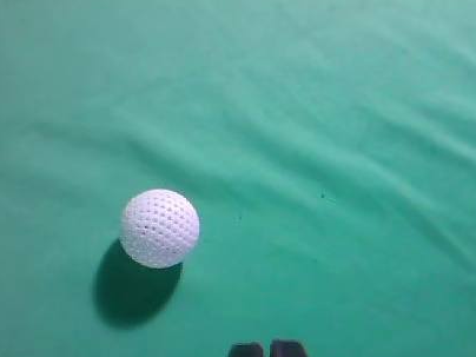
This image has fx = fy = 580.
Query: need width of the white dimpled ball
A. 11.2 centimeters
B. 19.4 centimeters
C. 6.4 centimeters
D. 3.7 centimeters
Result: D.
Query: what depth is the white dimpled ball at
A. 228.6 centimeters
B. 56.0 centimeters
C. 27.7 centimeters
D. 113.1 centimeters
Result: C.
